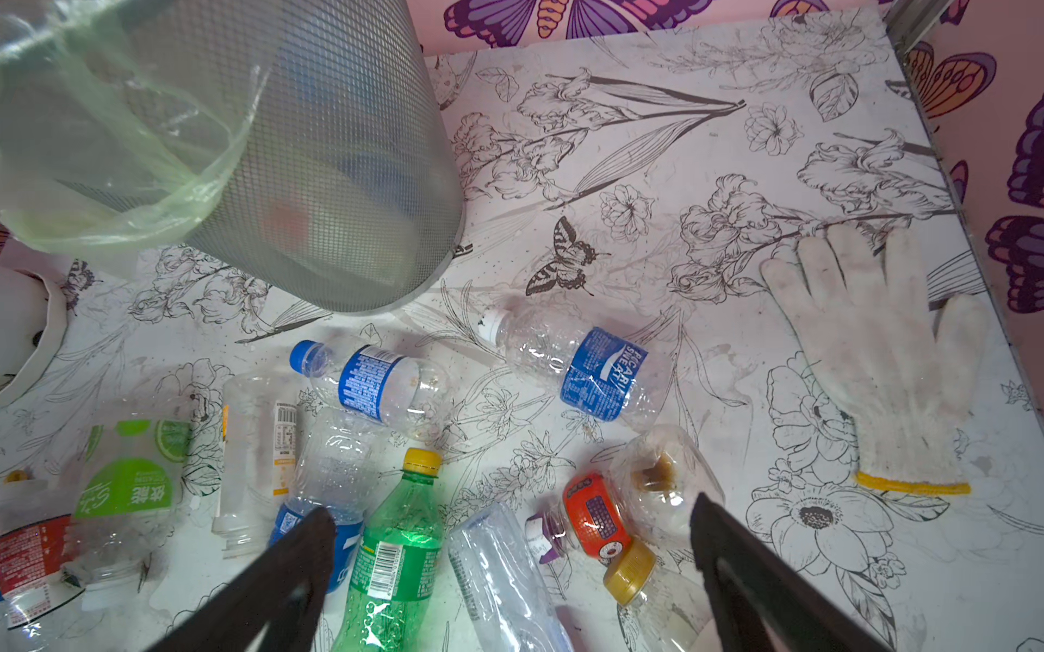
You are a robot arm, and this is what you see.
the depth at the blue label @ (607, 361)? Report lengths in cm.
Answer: 27.9 centimeters
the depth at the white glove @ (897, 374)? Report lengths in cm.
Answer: 30.1 centimeters
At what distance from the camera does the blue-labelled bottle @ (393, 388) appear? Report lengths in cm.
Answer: 29.9 centimeters
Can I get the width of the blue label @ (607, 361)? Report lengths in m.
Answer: 0.047 meters
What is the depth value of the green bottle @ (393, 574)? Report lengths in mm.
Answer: 257 millimeters
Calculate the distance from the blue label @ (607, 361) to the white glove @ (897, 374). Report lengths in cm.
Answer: 24.6 centimeters
